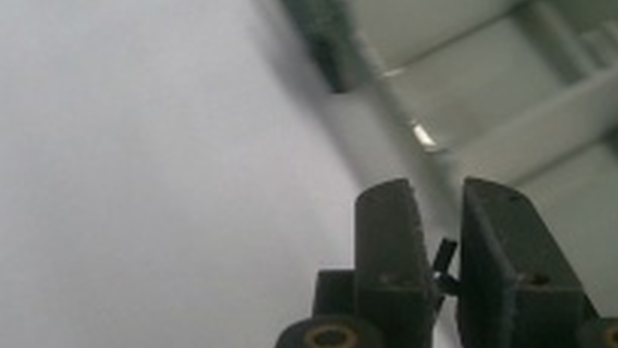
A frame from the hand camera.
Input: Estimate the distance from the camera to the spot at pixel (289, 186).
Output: 186mm
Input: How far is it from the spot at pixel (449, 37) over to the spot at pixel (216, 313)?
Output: 103mm
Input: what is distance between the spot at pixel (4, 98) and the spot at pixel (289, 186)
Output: 95mm
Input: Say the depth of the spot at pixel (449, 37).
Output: 193mm
